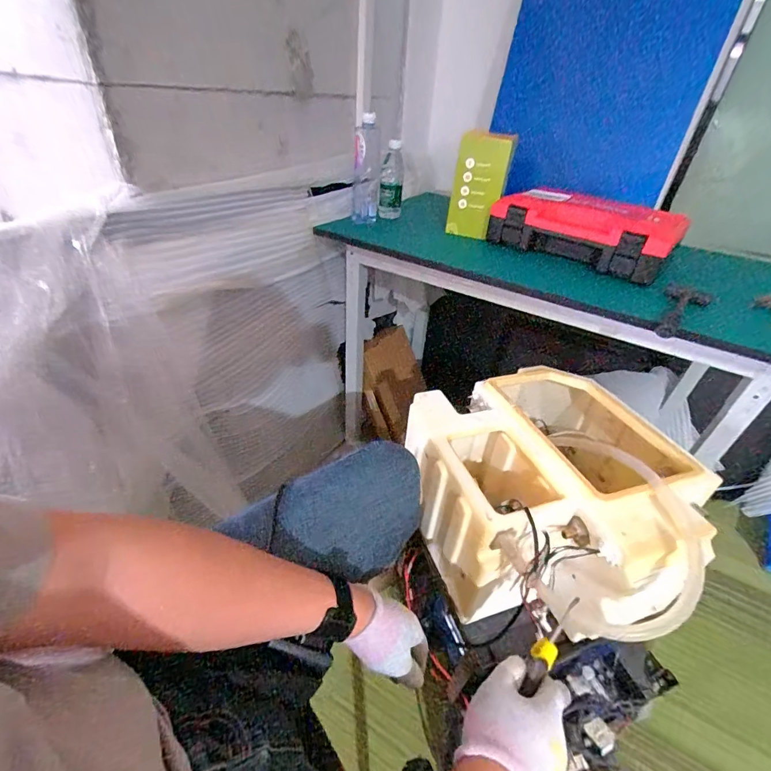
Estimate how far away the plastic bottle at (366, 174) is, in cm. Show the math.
Opposite edges: (369, 112), (365, 223)
Actual span ≈ 26.5 cm
Apparent span = √((369 − 365)² + (223 − 112)²) = 111 px
Focal length ≈ 400 px
Distance from the camera = focal length × actual span ÷ apparent span = 400 × 26.5 ÷ 111 = 95.5 cm
